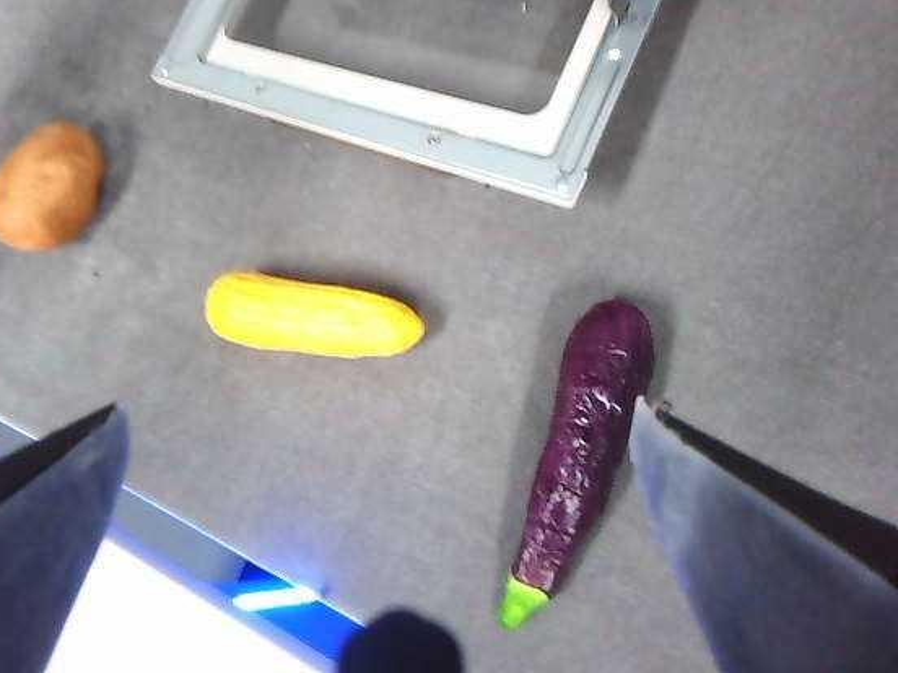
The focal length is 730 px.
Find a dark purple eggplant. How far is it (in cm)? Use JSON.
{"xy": [589, 447], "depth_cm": 35.4}
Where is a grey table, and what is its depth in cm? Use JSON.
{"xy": [770, 217], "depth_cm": 38.2}
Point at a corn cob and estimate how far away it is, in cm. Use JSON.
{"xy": [316, 317], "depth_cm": 41.1}
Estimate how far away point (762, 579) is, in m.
0.096
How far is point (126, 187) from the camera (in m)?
0.528
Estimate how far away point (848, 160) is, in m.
0.376
